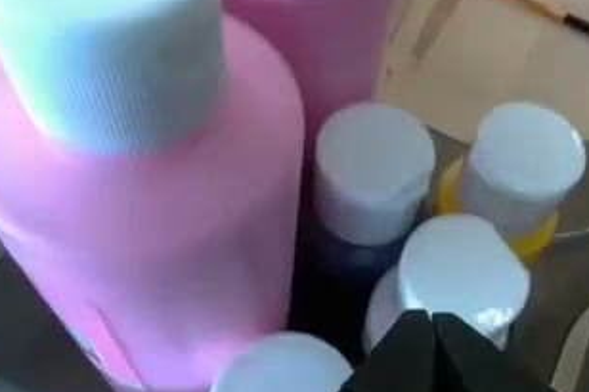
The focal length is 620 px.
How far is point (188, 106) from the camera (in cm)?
7.9
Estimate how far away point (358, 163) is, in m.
0.136
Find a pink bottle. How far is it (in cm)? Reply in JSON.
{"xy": [127, 146], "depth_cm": 7.9}
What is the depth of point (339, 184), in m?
0.133
